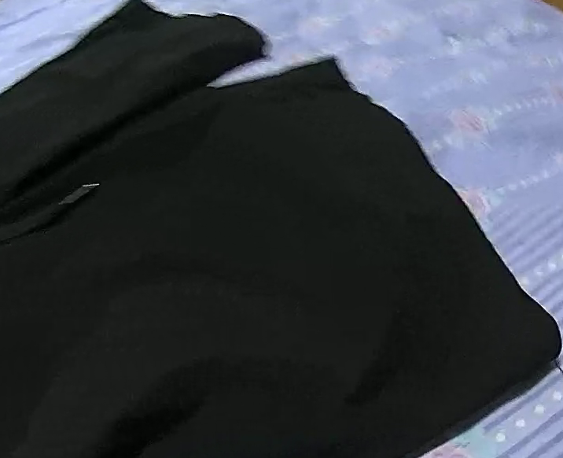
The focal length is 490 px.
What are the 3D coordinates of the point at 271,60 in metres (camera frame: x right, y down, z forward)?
(-0.007, -0.132, 0.363)

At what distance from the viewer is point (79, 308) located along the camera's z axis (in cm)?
21.6

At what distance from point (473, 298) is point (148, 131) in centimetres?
21.9

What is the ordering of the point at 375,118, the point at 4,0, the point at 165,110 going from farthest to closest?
the point at 4,0 > the point at 165,110 > the point at 375,118

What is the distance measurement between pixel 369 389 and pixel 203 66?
0.27 m

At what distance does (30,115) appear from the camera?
38.1 cm

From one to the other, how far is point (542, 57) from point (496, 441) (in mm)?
313

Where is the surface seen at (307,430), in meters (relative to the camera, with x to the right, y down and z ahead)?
(0.009, 0.069, 0.156)

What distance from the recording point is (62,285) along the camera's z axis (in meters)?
0.23

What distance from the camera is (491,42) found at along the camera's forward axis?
0.35 m

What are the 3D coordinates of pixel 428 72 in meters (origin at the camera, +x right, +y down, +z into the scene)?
(0.102, -0.114, 0.320)

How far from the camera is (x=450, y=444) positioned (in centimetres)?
14.8

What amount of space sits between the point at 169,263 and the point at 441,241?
123mm

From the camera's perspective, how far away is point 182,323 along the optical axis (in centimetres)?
19.4

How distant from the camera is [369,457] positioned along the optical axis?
0.15m

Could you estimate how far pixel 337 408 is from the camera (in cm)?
15.9

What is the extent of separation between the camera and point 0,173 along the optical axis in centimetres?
31.6

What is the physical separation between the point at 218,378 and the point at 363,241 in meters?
0.09

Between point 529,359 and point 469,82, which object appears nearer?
point 529,359

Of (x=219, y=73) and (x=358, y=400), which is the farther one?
(x=219, y=73)

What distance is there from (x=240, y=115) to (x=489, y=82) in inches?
6.66

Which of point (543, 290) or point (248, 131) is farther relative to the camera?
point (248, 131)

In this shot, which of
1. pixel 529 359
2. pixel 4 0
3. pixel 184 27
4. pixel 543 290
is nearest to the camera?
pixel 529 359
